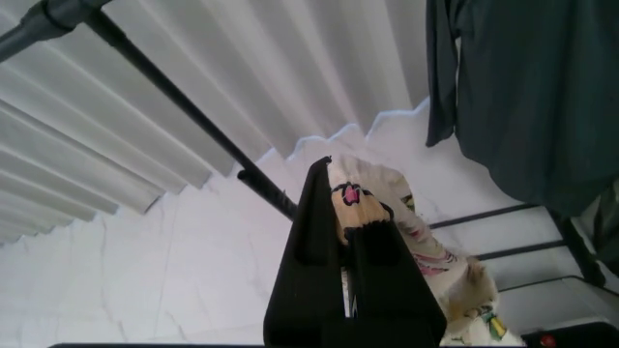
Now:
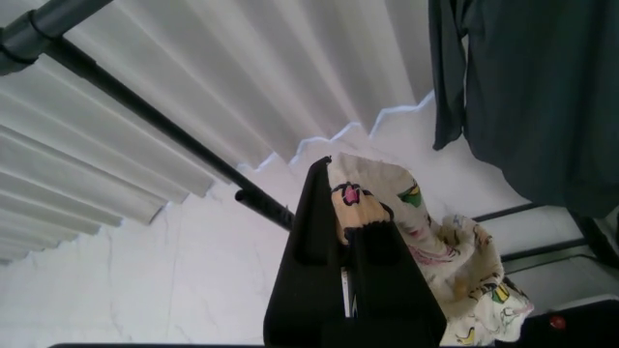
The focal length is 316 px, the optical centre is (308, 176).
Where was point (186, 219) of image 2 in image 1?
[182, 210]
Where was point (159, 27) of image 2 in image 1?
[171, 18]
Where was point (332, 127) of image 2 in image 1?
[330, 126]
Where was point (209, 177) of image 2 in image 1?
[207, 169]
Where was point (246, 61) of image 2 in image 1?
[252, 56]
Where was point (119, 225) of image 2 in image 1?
[115, 213]
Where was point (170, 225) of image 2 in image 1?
[166, 215]
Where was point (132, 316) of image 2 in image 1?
[122, 302]
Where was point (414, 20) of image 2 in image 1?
[414, 27]
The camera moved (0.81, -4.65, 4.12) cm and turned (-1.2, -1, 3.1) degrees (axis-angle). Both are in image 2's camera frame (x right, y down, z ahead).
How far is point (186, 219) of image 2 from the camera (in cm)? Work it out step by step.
In image 1: (182, 210)
Lens distortion: small
Without the rotation = (182, 210) rotated by (1.2, 1, -3.1) degrees = (190, 210)
Shift in y = 210 - 219 = -9 px, too small to triangulate
Depth by eye: about 165.1 cm
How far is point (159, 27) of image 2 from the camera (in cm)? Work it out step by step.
In image 1: (171, 18)
Lens distortion: small
Without the rotation = (171, 18) rotated by (1.2, 1, -3.1) degrees = (168, 18)
Shift in x = 168 - 159 = 9 px, too small to triangulate
Depth by eye: about 90.7 cm
